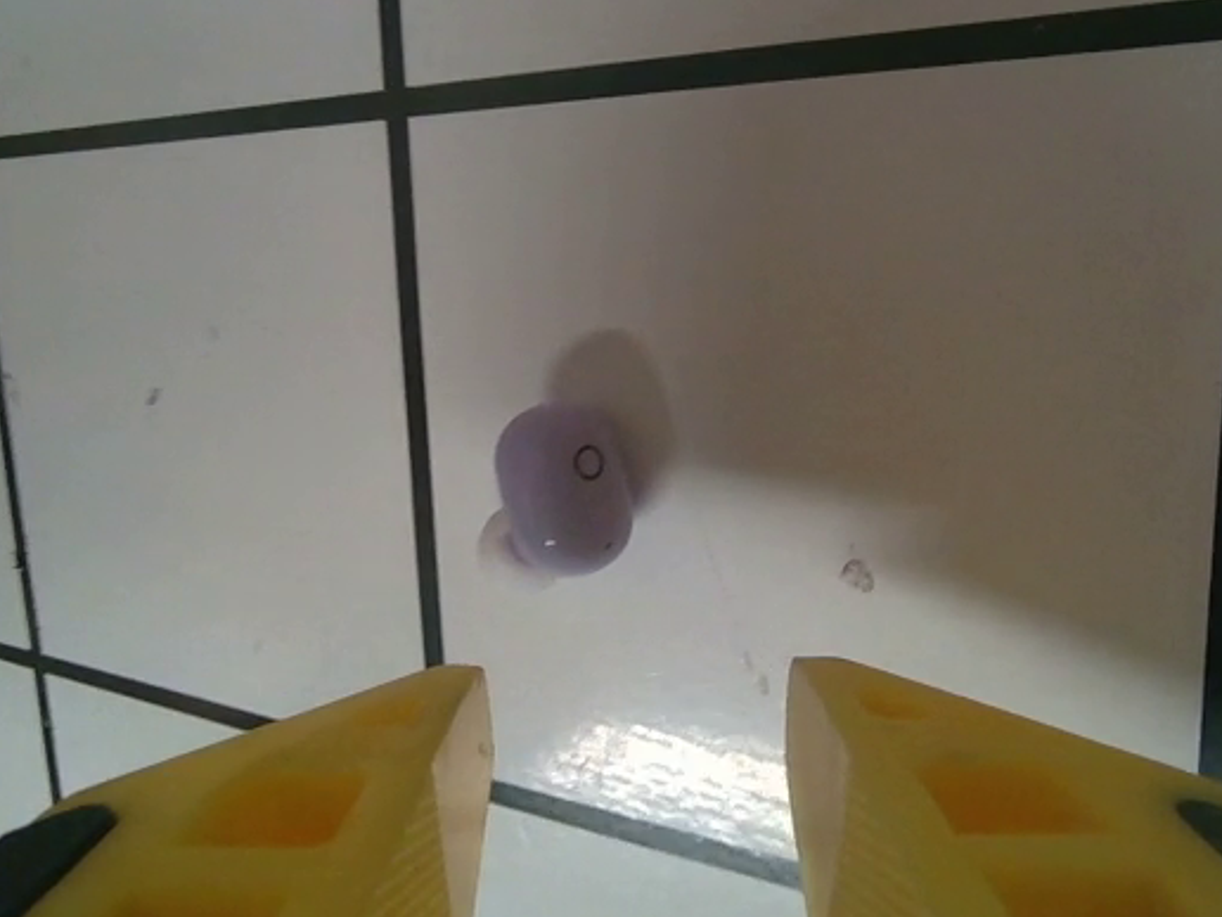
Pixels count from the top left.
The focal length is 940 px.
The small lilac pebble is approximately 0.015 metres in width.
